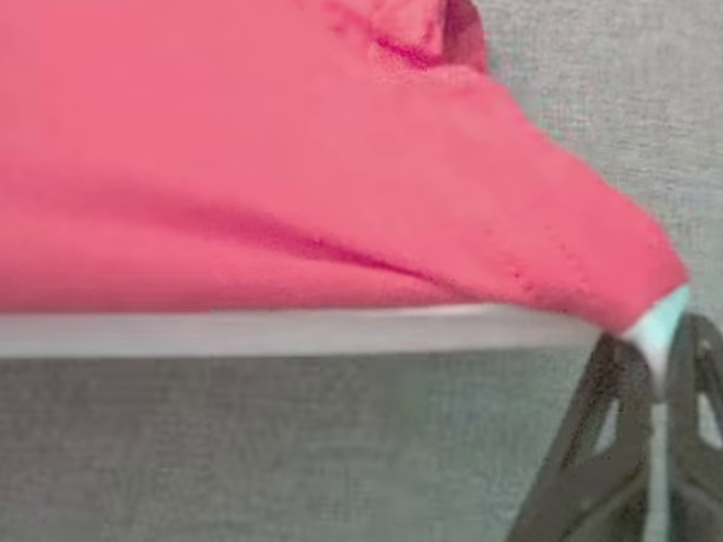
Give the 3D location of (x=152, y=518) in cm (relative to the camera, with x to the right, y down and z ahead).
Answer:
(-4.0, 5.0, 19.2)

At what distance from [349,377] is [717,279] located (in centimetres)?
8.5

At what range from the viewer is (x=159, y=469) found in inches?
7.72

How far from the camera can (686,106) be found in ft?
0.679

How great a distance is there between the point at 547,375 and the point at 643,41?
0.100 meters

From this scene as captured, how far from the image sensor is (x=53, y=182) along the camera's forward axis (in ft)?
0.685

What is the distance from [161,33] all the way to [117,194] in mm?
48

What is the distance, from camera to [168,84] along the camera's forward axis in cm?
21.6

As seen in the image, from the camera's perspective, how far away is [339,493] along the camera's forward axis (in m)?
0.185

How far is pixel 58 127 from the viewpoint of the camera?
0.709 feet

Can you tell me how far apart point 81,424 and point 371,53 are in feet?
0.339

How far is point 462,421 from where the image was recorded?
0.184 m

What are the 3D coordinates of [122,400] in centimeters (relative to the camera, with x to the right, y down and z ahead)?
(-4.8, 2.8, 20.4)

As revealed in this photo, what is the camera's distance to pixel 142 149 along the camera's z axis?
0.675ft

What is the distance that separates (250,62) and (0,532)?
4.39 inches

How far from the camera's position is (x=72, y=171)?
0.683ft

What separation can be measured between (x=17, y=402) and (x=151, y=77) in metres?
0.076

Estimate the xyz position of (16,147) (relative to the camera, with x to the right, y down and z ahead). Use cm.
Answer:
(-7.1, -2.7, 21.6)
